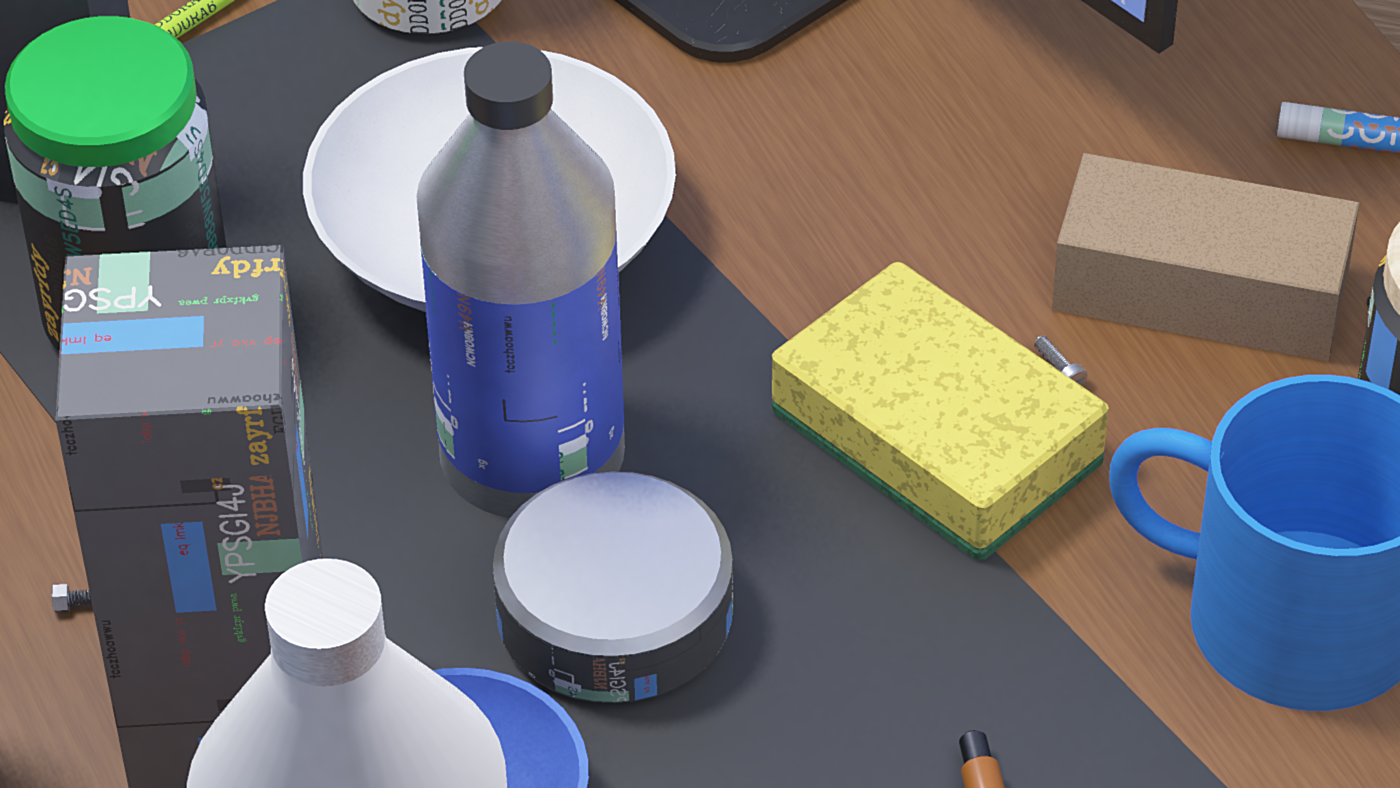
| distance from camera to the can at 613,587 | 1.4 m |
| the plug at 979,762 camera depth | 1.4 m |
| Distance (the jar at 108,149, the surface at 829,728) | 0.3 m |
